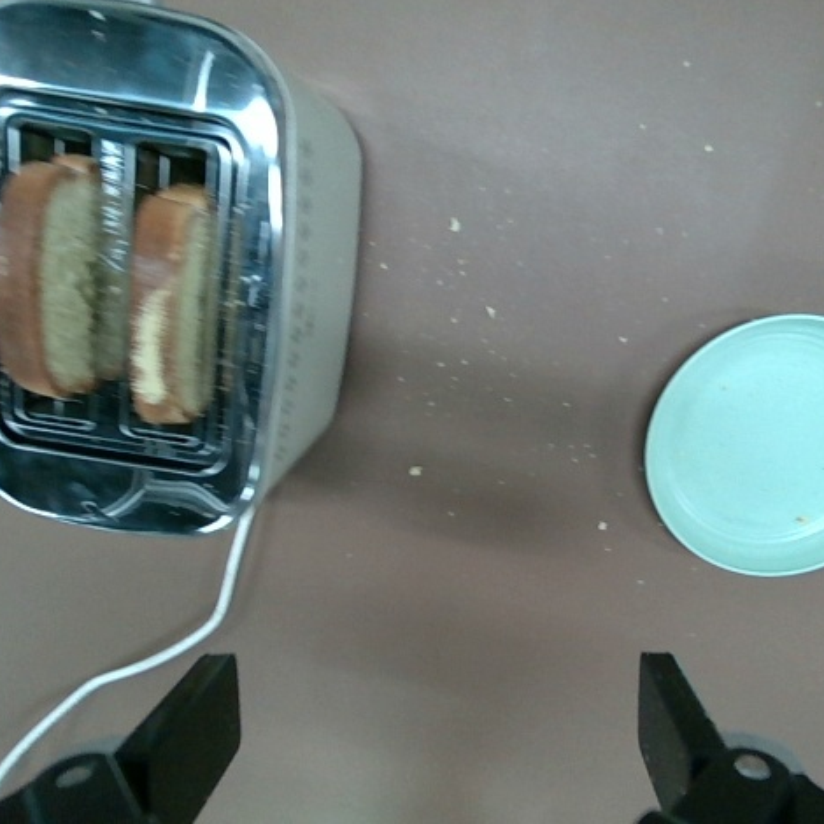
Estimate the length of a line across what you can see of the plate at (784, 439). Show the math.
True span ≈ 19.9 cm
Edges: (784, 316), (784, 574)
Span in pixels = 574 - 316 = 258 px
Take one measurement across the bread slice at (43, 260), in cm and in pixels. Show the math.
True span ≈ 9.6 cm
Edges: (40, 393), (46, 161)
Span in pixels = √((46 - 40)² + (393 - 161)²) = 232 px
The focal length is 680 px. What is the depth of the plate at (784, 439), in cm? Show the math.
Depth = focal length × true span / span in pixels = 680 × 19.9 / 258 = 52.4 cm
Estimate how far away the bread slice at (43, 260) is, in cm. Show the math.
Depth = focal length × true span / span in pixels = 680 × 9.6 / 232 = 28.1 cm
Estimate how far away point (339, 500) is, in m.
0.529
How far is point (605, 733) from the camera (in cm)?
57.8
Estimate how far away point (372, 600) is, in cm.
55.0
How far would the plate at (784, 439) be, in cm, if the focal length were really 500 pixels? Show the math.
Depth = focal length × true span / span in pixels = 500 × 19.9 / 258 = 38.6 cm
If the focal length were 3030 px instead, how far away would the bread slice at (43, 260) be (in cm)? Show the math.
Depth = focal length × true span / span in pixels = 3030 × 9.6 / 232 = 125.4 cm
